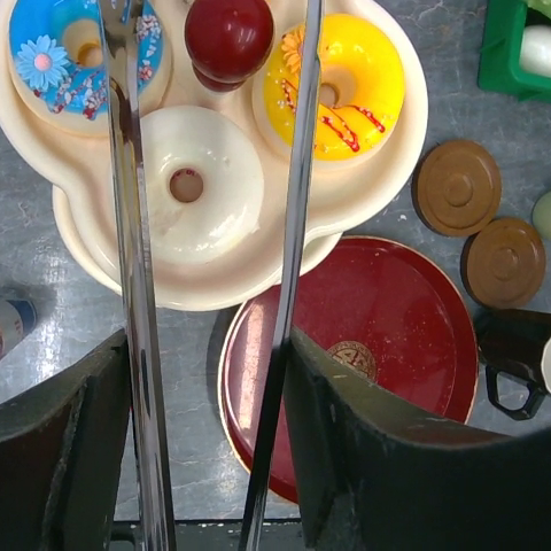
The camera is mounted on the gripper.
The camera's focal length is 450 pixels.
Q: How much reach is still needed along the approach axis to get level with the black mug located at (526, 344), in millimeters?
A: 152 mm
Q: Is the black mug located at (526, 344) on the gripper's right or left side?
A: right
